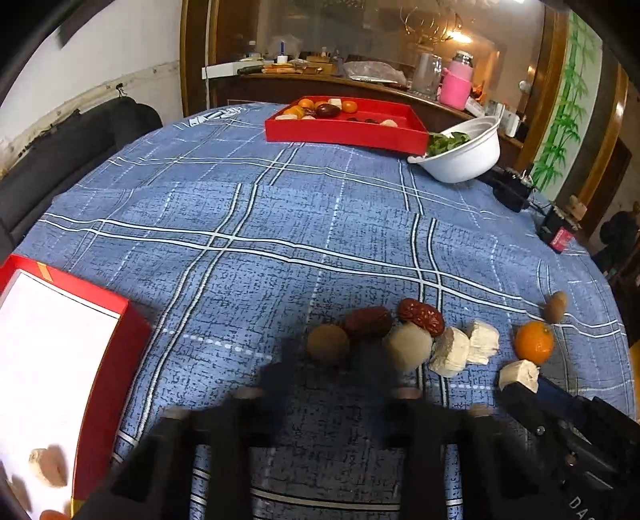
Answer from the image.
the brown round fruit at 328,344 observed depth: 0.11m
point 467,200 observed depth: 0.27m
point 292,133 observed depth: 0.30m
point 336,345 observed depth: 0.11m
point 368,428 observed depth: 0.10m
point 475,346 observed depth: 0.11m
